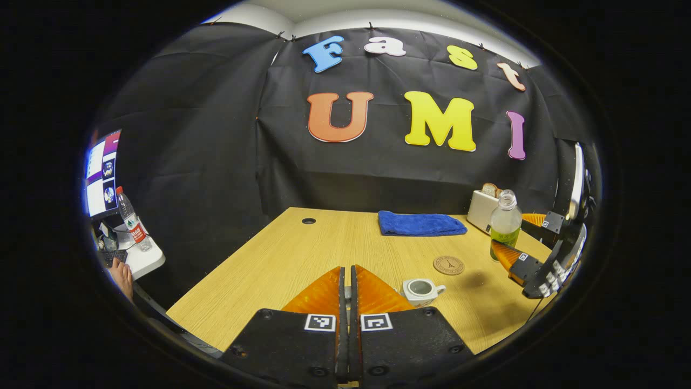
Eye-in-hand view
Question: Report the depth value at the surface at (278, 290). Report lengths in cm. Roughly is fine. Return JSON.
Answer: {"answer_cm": 26}

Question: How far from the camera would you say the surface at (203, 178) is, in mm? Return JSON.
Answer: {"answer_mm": 495}

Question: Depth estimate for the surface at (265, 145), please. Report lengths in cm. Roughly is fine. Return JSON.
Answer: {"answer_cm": 71}

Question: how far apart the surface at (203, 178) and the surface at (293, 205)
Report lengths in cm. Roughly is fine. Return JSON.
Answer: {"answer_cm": 44}

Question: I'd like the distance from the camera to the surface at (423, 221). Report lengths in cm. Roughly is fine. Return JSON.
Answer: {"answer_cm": 59}

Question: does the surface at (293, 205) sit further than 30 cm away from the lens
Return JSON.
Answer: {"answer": true}

